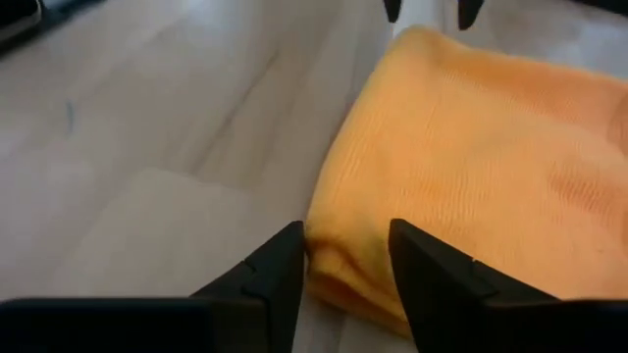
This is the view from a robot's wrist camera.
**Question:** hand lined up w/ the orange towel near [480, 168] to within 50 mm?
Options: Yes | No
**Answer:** No

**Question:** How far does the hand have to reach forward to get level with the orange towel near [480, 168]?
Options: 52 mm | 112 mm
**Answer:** 52 mm

